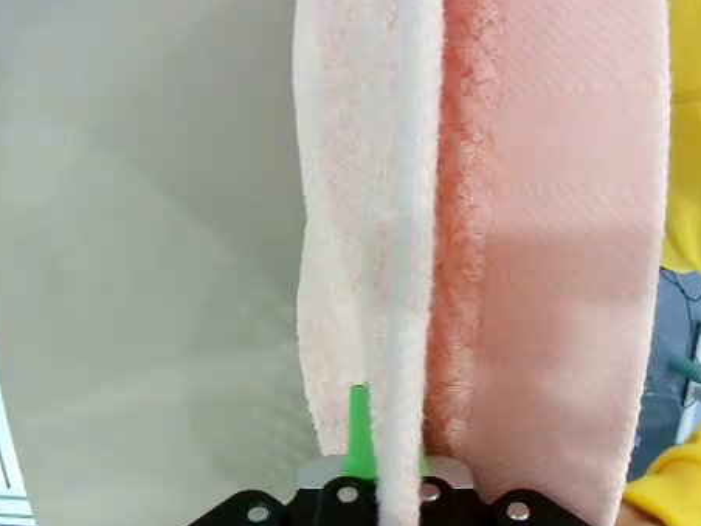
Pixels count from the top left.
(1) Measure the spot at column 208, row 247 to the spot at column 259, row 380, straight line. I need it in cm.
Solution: About 12.6 cm
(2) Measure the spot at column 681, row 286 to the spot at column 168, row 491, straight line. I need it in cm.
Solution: About 174.0 cm
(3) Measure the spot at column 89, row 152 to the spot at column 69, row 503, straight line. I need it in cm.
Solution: About 33.2 cm
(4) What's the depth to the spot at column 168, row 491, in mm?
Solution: About 485 mm
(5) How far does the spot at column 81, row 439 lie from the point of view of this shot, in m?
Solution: About 0.458 m
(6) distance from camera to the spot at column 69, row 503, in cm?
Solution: About 46.6 cm
